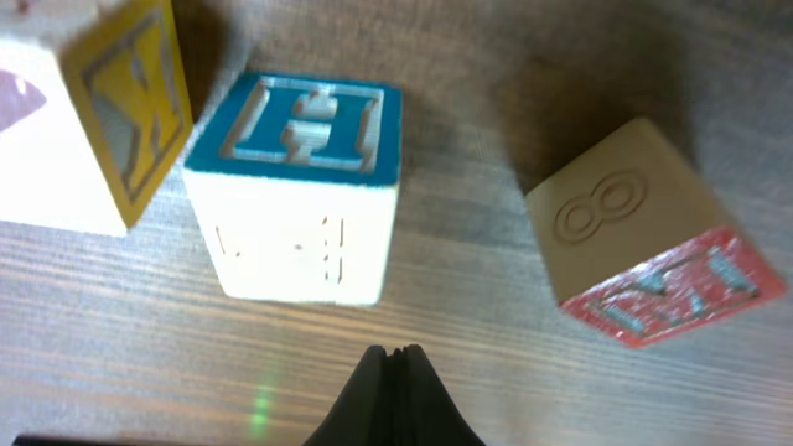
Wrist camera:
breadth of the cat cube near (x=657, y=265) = 0.031 m
